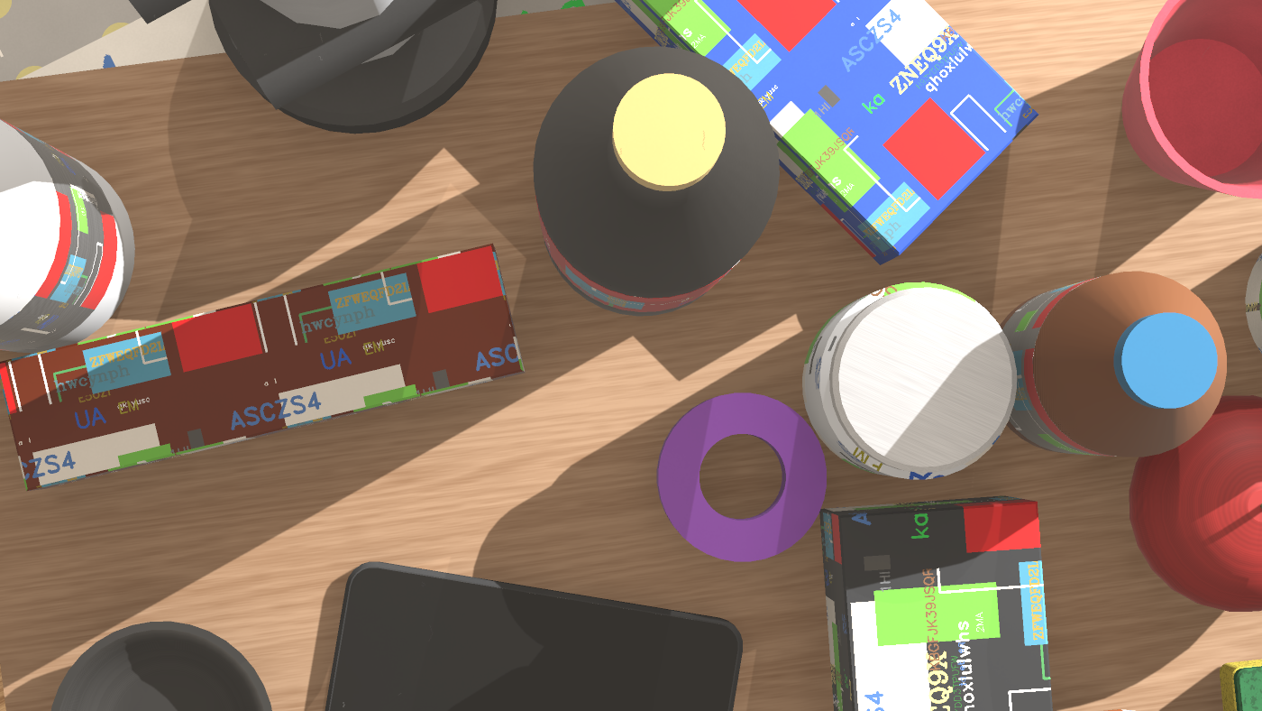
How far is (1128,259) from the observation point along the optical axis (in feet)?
3.40

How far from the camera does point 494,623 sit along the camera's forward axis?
101.8cm

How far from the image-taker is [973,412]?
3.062ft

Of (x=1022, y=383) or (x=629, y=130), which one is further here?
(x=1022, y=383)

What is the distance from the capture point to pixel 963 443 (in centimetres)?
93.3

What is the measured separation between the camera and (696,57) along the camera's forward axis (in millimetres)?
843

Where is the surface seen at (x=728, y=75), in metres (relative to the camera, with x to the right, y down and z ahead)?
(0.030, -0.086, 0.843)

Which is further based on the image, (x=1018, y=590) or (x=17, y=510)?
(x=17, y=510)

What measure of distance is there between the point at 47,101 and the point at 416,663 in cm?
25.1

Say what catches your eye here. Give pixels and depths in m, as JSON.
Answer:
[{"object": "bottle", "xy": [1115, 366], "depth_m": 0.866}, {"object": "box", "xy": [260, 367], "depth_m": 0.991}]

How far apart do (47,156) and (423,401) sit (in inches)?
7.55

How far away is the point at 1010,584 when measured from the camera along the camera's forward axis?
0.95 meters

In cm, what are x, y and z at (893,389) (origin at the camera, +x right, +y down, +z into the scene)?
(8.9, 1.1, 93.3)

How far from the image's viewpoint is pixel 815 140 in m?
0.97

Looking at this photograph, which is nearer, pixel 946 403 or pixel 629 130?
pixel 629 130

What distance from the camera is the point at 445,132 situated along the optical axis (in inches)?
40.58

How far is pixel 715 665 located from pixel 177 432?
21.5cm

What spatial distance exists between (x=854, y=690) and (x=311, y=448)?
0.23 meters
